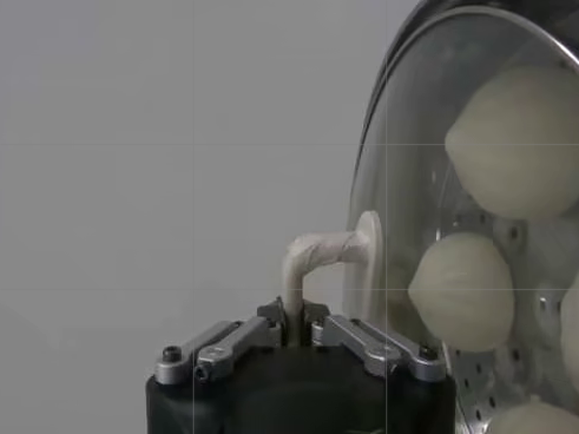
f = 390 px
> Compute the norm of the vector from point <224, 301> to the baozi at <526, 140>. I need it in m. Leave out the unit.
0.387
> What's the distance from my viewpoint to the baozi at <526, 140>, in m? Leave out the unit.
0.180
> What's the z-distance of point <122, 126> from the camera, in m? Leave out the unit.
0.476
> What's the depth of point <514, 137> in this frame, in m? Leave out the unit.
0.182
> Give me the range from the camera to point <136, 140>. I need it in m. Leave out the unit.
0.478
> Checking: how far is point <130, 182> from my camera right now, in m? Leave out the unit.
0.476
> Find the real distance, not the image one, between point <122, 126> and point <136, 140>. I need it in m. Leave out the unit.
0.025
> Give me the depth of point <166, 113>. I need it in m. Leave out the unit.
0.482
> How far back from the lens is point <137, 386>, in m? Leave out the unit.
0.468
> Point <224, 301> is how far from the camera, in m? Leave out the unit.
0.487
